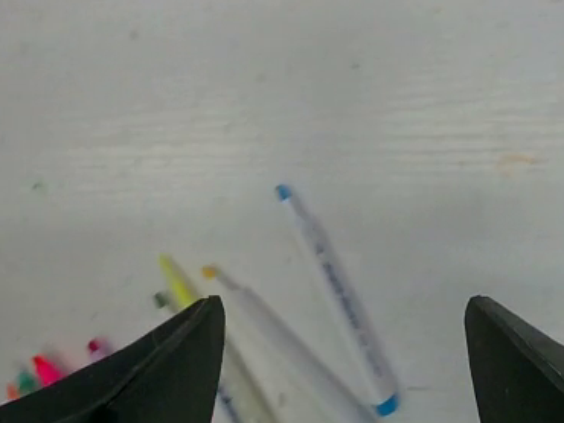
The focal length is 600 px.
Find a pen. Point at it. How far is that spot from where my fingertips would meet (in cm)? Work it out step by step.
Where the fingertips would meet: at (343, 285), depth ≈ 14.9 cm
Pen: at (331, 280), depth ≈ 27.1 cm
Forward = object depth - fingertip depth = 27.1 - 14.9 = 12.2 cm
Right of the fingertips ≈ -0.7 cm
Down from the fingertips ≈ 1.2 cm
Total distance = √(forward² + right² + down²) = √(12.2² + (-0.7)² + 1.2²) = 12.3 cm
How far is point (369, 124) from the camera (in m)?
0.266
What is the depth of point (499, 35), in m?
0.256
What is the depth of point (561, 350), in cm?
10.7
